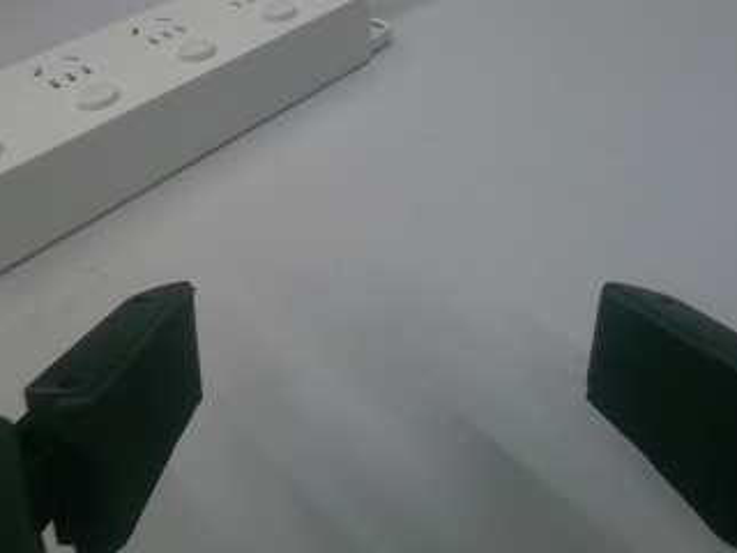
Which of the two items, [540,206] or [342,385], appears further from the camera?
[540,206]

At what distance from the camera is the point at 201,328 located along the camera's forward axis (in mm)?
146

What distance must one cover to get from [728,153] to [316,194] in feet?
0.499

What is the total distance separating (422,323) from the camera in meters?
0.146

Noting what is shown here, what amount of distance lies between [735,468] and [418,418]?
6.9 cm

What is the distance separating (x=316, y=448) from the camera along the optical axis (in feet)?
0.403

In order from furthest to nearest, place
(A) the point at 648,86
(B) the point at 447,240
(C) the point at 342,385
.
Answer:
1. (A) the point at 648,86
2. (B) the point at 447,240
3. (C) the point at 342,385

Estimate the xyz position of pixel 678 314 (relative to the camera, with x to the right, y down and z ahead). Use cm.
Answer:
(4.8, 0.6, 8.1)

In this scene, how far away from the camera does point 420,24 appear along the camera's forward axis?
10.47 inches

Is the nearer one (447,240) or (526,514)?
(526,514)

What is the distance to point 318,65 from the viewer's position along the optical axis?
22.0 cm

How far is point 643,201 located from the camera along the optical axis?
0.578 feet

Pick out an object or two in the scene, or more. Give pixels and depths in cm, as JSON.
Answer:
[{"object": "power strip", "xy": [116, 102], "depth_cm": 16.7}]

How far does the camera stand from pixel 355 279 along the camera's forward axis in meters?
0.156

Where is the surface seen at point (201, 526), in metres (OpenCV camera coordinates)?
(-0.038, 0.057, 0.111)

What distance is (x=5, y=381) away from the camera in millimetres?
135

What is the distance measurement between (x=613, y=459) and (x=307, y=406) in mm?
74

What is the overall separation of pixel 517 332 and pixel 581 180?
2.88 inches
